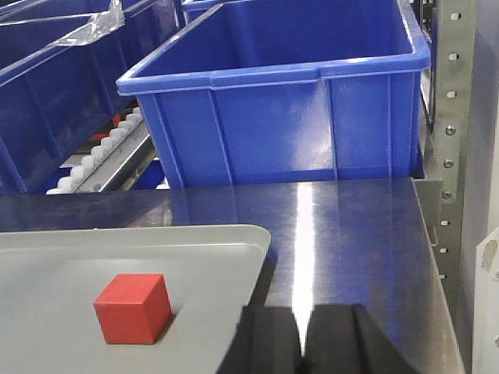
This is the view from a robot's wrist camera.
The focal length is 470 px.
### How much jaw opening does the red block at [132, 307] require?
51 mm

### Report the depth value at the red block at [132, 307].
313 mm

